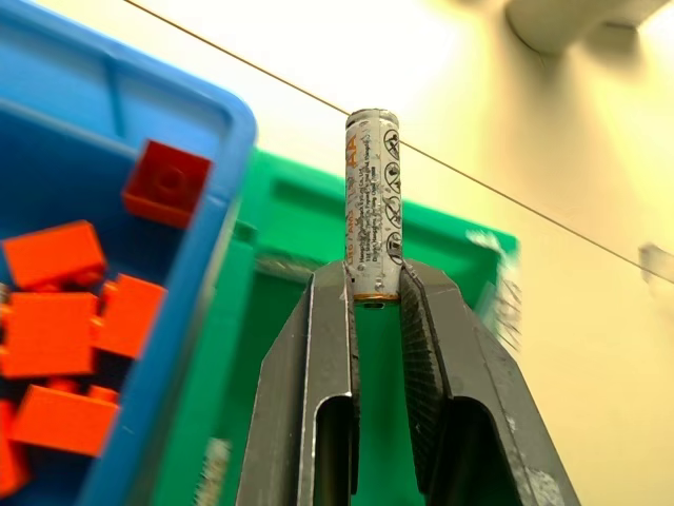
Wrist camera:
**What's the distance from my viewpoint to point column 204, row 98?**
About 15.8 cm.

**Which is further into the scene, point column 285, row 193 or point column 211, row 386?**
That's point column 285, row 193.

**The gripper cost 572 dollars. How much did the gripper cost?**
The gripper cost 572 dollars.

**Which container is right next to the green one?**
The blue bin

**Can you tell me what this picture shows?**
A gripper holds an AA battery above a green bin, beside a blue bin with orange-red toy bricks in it, on a pale surface.

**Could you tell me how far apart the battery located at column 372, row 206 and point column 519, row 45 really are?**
Looks like 35.7 cm.

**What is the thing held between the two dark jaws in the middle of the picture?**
An AA battery

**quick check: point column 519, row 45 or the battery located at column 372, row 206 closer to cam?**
Going with the battery located at column 372, row 206.

